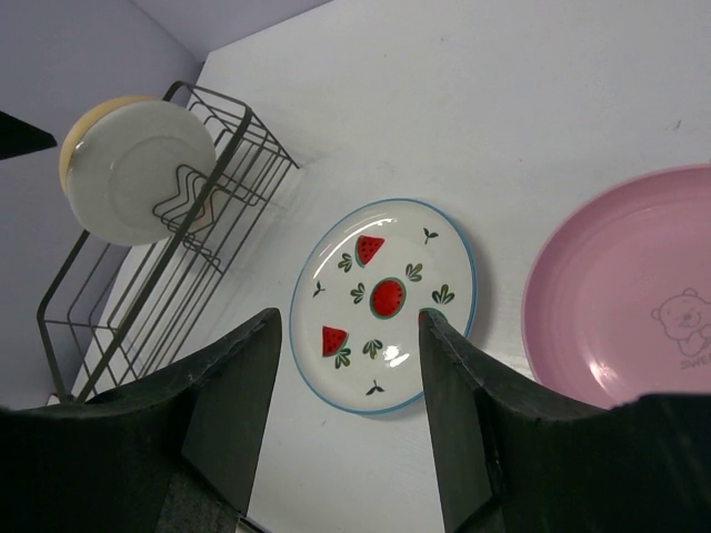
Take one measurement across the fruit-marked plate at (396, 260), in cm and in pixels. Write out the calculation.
True size ≈ 20.6 cm
Edges: (314, 392), (446, 217)
Size in pixels = sqrt((446 - 314)^2 + (392 - 217)^2) = 219 px
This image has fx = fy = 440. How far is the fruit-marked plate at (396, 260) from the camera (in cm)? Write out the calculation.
Depth = focal length * true size / size in pixels = 440 * 20.6 / 219 = 41.4 cm
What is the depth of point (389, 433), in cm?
37.1
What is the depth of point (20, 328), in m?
0.711
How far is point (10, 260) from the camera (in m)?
0.696
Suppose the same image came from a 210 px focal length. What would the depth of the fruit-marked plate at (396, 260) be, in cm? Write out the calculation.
Depth = focal length * true size / size in pixels = 210 * 20.6 / 219 = 19.8 cm
